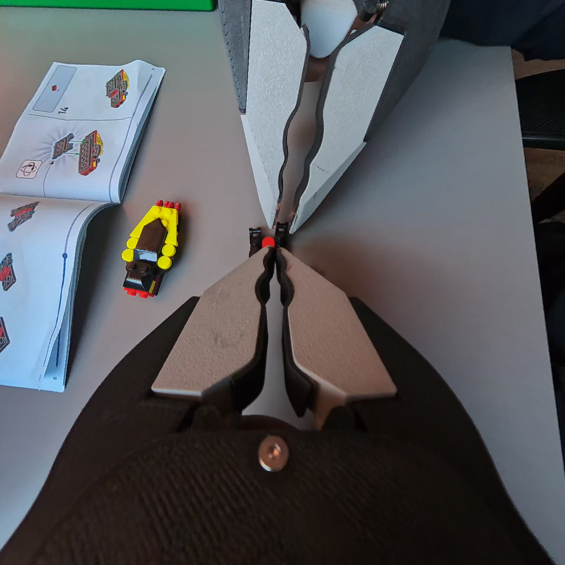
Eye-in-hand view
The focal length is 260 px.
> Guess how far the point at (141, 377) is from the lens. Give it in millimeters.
about 68 mm
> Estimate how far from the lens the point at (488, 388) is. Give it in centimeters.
about 14.7 cm
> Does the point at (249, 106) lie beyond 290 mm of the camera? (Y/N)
N
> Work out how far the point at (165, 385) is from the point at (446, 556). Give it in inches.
about 2.4 in
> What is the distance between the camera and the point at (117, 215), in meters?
about 0.179 m
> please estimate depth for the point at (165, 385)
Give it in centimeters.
about 6.6 cm
